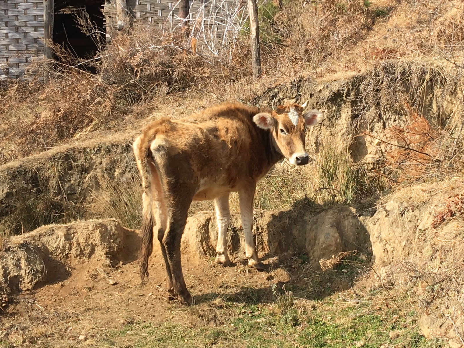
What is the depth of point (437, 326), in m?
5.637
